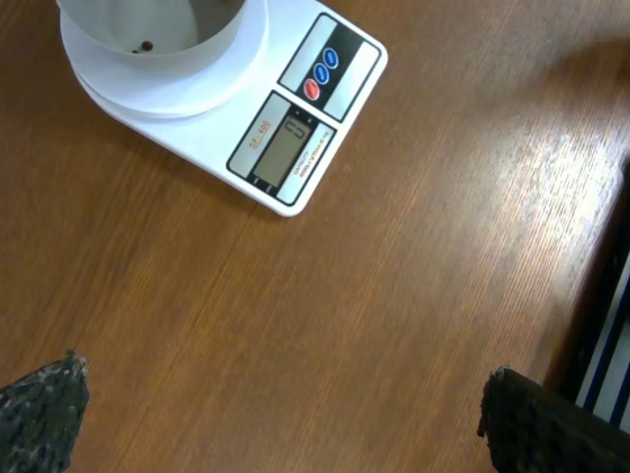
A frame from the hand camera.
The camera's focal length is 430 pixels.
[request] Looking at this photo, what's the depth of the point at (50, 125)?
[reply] 0.307 m
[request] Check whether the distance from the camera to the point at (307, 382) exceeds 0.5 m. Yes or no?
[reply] no
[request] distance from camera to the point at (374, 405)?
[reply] 0.303 m
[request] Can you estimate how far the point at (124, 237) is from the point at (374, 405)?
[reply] 0.216 m
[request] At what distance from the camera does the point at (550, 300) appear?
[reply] 0.329 m
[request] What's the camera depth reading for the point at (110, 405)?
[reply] 0.284 m
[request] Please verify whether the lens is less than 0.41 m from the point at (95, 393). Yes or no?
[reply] yes
